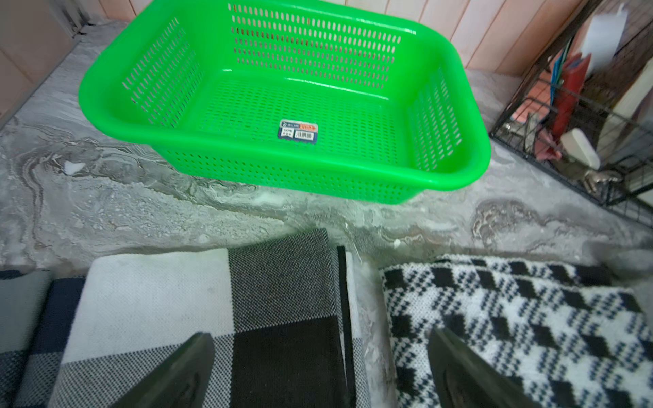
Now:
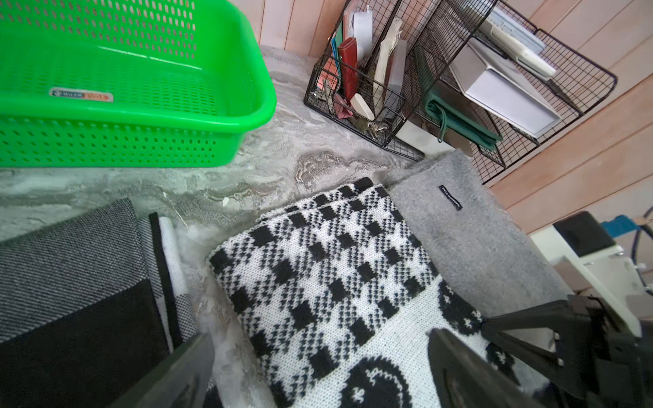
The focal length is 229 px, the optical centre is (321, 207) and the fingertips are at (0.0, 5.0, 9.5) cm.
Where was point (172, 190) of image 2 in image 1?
[352, 222]
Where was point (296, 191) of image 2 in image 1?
[472, 247]
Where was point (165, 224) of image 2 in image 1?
[348, 259]
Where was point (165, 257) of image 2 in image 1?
[348, 295]
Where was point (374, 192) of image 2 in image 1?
[615, 298]
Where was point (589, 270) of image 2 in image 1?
out of view
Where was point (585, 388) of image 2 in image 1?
out of view
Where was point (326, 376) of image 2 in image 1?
out of view
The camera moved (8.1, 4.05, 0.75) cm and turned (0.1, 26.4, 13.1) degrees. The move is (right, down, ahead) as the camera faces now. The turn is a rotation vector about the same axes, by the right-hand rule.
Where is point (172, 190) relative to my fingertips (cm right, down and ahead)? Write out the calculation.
In image 1: (352, 222)
Lens distortion: small
Without the rotation = (352, 222) rotated by (-0.1, -26.4, -13.1) degrees = (247, 228)
Parallax in x = 247 − 172 = 75 px
Pixels from centre = 247 − 321 = -74 px
Depth = (focal length × move right − pixels from centre × move ahead) ÷ parallax = (229 × 8.1 − (-74) × 0.75) ÷ 75 = (1854.9 − (-55.5)) ÷ 75 = 1910.4 ÷ 75 = 25.5 cm
Right of the camera = (x − centre x) × depth ÷ focal length = (172 − 321) × 25.5 ÷ 229 = -16.6 cm
Down from the camera = (y − centre y) × depth ÷ focal length = (190 − 207) × 25.5 ÷ 229 = -1.9 cm
From the fingertips = (right, down, depth) − fingertips = (-16.6, -1.9, 25.5) − (0.0, 5.0, 9.5) = (-16.6, -6.9, 16.0) cm
Would closing now pinch that exact spot? no
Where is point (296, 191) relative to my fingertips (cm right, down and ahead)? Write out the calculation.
In image 1: (472, 247)
Lens distortion: small
Without the rotation = (472, 247) rotated by (-0.1, -26.4, -13.1) degrees = (354, 222)
Parallax in x = 354 − 296 = 58 px
Pixels from centre = 354 − 321 = 33 px
Depth = (focal length × move right − pixels from centre × move ahead) ÷ parallax = (229 × 8.1 − 33 × 0.75) ÷ 58 = (1854.9 − 24.75) ÷ 58 = 1830.15 ÷ 58 = 31.6 cm
Right of the camera = (x − centre x) × depth ÷ focal length = (296 − 321) × 31.6 ÷ 229 = -3.4 cm
Down from the camera = (y − centre y) × depth ÷ focal length = (191 − 207) × 31.6 ÷ 229 = -2.2 cm
From the fingertips = (right, down, depth) − fingertips = (-3.4, -2.2, 31.6) − (0.0, 5.0, 9.5) = (-3.4, -7.2, 22.1) cm
Would closing now pinch that exact spot? no
